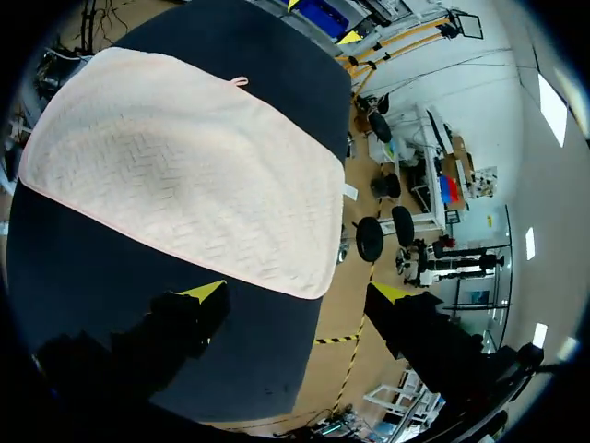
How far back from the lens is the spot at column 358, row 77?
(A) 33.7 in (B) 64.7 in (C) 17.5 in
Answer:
B
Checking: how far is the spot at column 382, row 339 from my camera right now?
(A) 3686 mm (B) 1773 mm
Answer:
B
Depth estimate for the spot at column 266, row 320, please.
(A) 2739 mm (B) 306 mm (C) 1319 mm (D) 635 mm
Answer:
B
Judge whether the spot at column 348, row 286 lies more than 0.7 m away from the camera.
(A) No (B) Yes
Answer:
B
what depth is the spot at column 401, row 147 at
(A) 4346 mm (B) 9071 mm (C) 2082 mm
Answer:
C
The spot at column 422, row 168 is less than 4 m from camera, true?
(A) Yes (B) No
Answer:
A
